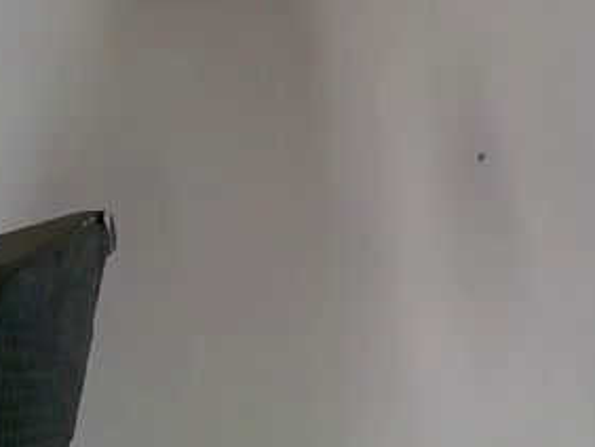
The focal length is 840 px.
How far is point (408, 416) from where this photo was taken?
17.5 cm

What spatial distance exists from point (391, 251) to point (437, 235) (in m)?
0.012

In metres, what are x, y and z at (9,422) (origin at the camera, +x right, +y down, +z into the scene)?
(-0.025, 0.017, 0.075)

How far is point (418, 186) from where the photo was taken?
20.1 centimetres

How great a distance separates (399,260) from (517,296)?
0.092 feet

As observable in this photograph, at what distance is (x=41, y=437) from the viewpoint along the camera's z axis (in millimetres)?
82

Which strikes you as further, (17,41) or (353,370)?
(17,41)

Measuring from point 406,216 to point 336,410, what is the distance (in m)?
0.049

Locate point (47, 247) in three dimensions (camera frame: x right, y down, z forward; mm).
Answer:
(-25, 2, 87)

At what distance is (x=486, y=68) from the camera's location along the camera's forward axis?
0.702 ft

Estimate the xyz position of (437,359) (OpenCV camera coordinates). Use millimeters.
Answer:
(30, 29, 181)

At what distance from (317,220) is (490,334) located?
0.049 meters

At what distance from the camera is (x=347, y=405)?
0.582ft

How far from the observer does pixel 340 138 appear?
0.210 m

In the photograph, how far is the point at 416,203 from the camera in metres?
0.200

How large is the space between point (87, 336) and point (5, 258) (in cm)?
2.0

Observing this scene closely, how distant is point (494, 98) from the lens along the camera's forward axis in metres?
0.210

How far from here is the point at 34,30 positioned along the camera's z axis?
23.6cm

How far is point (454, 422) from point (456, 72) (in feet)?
0.299
